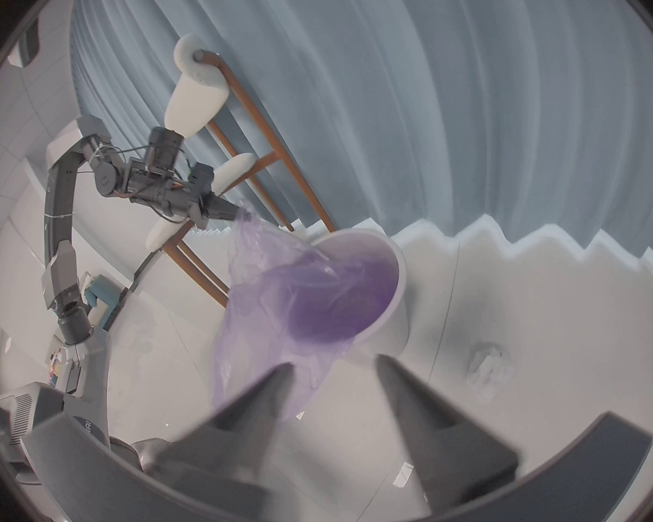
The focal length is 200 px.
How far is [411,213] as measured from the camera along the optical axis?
546mm

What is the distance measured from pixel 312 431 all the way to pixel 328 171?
0.685 m

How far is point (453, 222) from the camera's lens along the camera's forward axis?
448mm

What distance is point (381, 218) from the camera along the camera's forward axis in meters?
0.550

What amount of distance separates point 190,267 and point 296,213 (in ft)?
1.590

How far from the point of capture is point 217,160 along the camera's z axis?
28.05 inches

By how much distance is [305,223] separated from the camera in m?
0.848

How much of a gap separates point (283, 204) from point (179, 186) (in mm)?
609

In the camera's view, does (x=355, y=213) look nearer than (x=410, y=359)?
No

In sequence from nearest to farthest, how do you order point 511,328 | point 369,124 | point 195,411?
point 511,328 → point 369,124 → point 195,411

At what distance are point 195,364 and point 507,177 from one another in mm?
1161

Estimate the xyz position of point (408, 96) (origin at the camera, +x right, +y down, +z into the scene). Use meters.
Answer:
(0.160, -0.331, 0.303)

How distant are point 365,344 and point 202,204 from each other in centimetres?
32.7

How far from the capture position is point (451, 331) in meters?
0.357

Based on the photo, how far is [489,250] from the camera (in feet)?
1.366

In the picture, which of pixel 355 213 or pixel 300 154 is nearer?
pixel 300 154

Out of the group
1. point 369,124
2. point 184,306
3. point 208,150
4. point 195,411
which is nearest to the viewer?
point 369,124

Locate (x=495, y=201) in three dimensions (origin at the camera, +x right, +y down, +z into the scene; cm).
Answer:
(44.0, -16.0, 39.9)

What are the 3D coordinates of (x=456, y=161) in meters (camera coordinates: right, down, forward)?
(0.267, -0.208, 0.333)

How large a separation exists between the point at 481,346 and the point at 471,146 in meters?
0.408

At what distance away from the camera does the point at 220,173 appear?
0.408 m

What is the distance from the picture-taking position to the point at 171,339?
2.782ft
